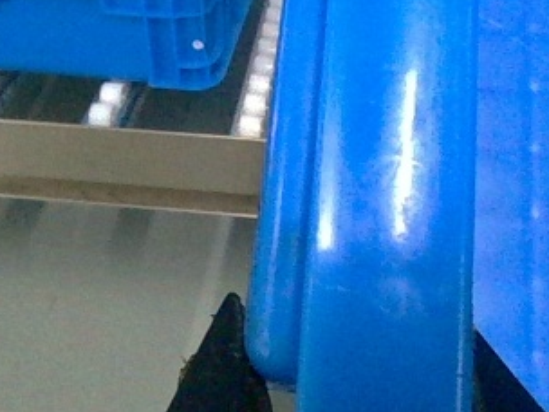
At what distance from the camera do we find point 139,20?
2.194ft

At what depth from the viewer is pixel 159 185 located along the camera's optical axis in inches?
27.59

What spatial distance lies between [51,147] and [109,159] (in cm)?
5.4

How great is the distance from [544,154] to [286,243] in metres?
0.18

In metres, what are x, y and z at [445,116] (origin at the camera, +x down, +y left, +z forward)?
(-0.009, -0.017, 0.072)

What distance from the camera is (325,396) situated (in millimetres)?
66

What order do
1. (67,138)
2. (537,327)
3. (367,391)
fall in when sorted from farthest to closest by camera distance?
(67,138) → (537,327) → (367,391)

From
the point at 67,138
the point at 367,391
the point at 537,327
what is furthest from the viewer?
the point at 67,138

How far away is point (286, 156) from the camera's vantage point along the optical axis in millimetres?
75

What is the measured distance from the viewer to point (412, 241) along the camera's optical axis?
0.07 meters

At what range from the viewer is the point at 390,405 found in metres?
0.07

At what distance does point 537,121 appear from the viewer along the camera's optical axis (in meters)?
0.24

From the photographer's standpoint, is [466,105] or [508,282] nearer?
[466,105]

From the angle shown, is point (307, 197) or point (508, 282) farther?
point (508, 282)

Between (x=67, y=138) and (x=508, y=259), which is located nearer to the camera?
(x=508, y=259)

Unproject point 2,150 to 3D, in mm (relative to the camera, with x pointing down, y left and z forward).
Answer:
(-53, 256, 688)

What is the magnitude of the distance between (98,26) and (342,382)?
26.17 inches

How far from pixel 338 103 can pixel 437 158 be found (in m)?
0.01

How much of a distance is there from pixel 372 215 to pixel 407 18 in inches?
0.84

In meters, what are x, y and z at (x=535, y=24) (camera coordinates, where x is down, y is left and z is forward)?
(-0.063, -0.091, 0.248)

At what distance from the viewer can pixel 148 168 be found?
26.96 inches

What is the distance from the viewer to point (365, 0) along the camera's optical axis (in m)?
0.07

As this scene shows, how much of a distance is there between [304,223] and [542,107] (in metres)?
0.19
